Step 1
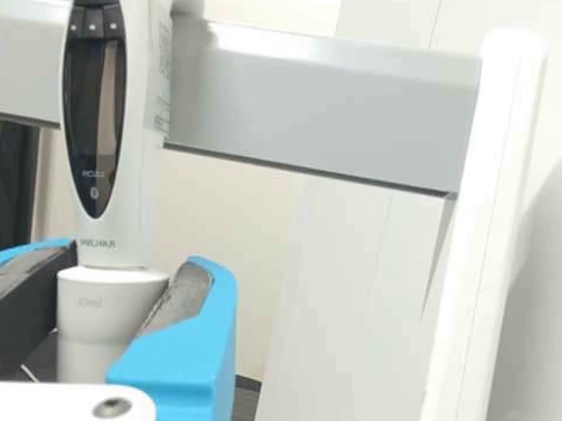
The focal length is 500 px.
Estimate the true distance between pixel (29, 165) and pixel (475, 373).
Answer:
That's roughly 105.5 cm.
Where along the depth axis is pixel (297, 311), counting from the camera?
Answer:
Approximately 43.5 cm.
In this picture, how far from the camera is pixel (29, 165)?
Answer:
Roughly 103.9 cm.
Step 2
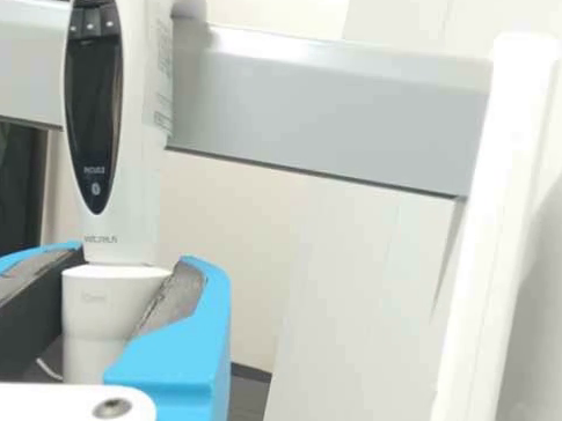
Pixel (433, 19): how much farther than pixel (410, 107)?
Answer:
I'd say 11.8 cm.
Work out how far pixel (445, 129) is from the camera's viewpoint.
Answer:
Somewhere near 18.0 cm.
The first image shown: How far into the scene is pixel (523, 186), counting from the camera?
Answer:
I'd say 17.3 cm.
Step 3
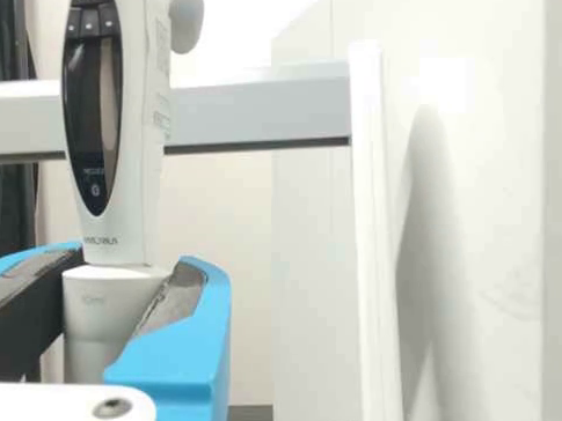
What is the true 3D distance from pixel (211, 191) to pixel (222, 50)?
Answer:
Close to 31.1 cm.
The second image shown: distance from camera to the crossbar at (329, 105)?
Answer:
18.6 cm, roughly.
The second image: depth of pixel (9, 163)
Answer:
Looks like 102.3 cm.
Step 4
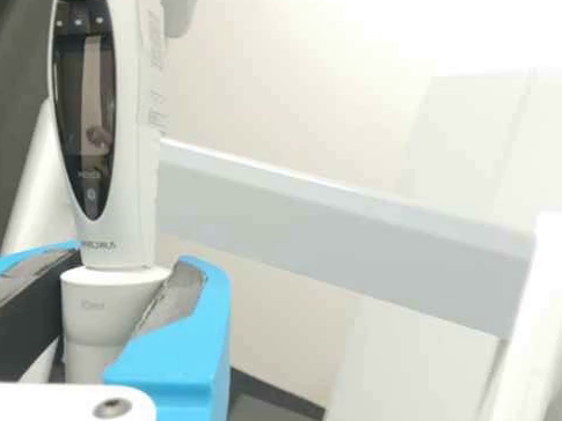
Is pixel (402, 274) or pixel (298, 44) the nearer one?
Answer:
It's pixel (402, 274).
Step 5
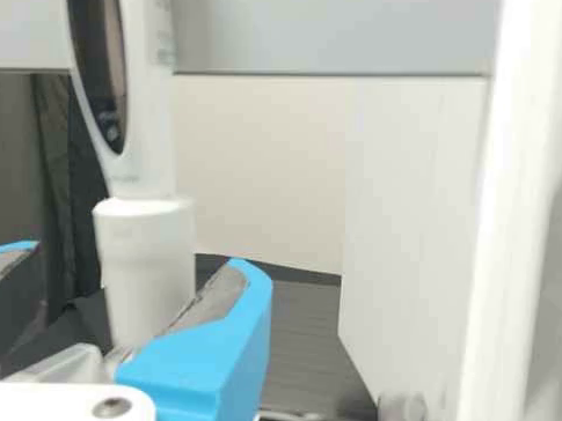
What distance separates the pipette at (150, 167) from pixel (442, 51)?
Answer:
~10.3 cm
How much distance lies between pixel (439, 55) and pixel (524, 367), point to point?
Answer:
roughly 10.8 cm
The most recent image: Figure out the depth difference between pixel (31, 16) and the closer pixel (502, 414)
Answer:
Just about 4.4 cm.
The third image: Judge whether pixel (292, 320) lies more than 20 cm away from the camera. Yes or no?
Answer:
yes
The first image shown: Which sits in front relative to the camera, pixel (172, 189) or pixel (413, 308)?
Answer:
Pixel (413, 308) sits closer.
